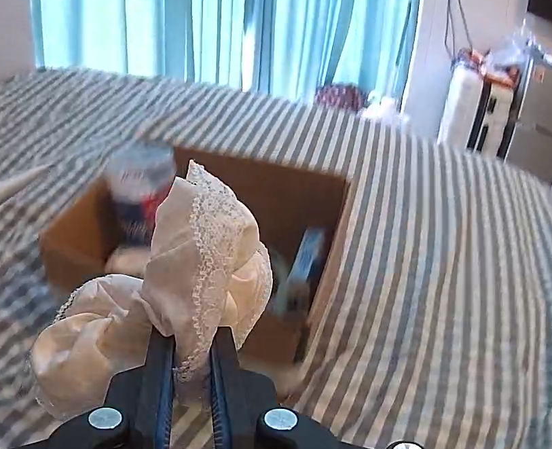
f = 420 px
- distance from camera to point column 237, row 382 (mm)? Answer in a sentence.
- It's roughly 92 mm from the lens.
- point column 518, row 32 vs the white cloth at column 190, row 248, which is further away
Answer in a sentence.
- My answer is point column 518, row 32.
- Let me know the depth of point column 316, row 10. In mm, please. Tell me briefly.
- Around 2168 mm.
- Estimate the camera's range to point column 168, row 399. In mm, please. Tell me briefly.
- 83 mm or so.
- Can you tell how far point column 311, row 329 is from the camera (mm)? Tell me briefly.
- Roughly 264 mm from the viewpoint.
- Q: distance between point column 335, row 72 and the white cloth at column 190, row 248 (mm)? Answer in a sentence.
- They're about 2463 mm apart.
- Range to point column 330, row 308 (mm)? Tell me briefly.
- Maybe 407 mm.
- Distance between point column 330, row 308 and point column 237, row 382 please
In mm, please. Tell me briefly.
- Approximately 324 mm.
